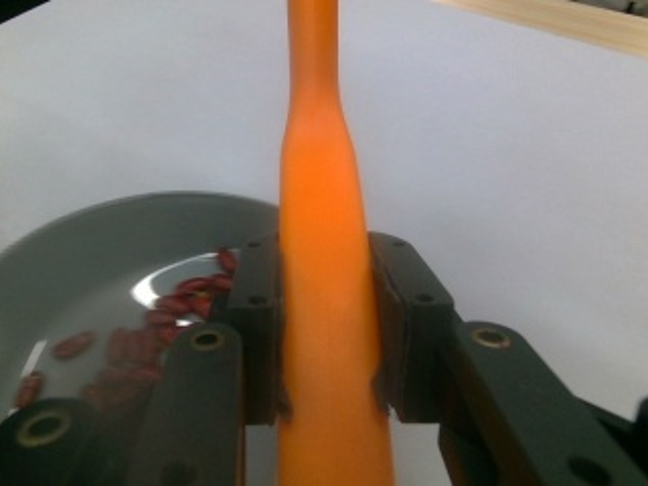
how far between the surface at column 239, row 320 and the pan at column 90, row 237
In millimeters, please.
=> 154 mm
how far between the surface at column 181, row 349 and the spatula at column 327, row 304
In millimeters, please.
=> 33 mm
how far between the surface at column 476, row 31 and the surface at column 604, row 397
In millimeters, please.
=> 262 mm
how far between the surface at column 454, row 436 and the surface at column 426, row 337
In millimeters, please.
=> 16 mm
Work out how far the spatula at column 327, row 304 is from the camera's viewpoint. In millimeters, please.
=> 91 mm
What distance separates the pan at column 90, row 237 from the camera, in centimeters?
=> 19.6 cm
